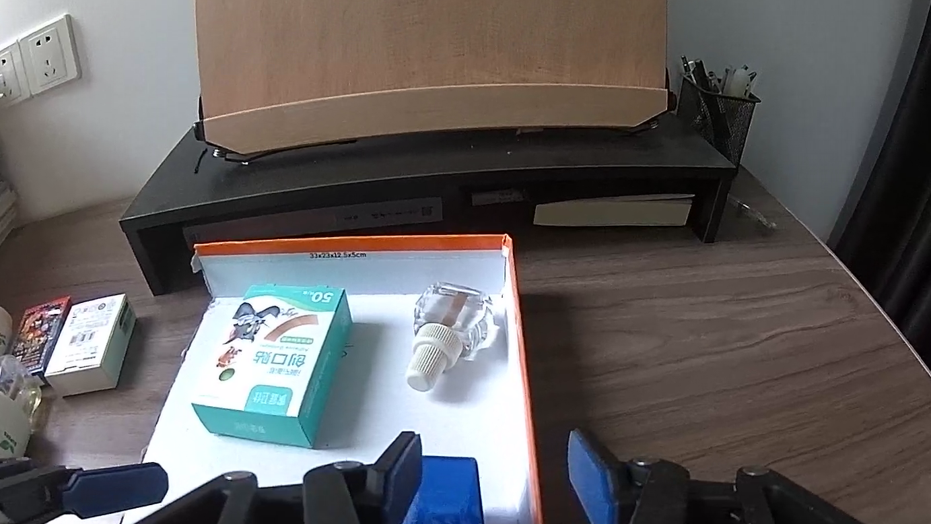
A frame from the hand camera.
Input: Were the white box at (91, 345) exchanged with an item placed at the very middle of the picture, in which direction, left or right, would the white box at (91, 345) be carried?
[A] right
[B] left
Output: [A]
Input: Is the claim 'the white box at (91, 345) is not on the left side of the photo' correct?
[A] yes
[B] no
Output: [B]
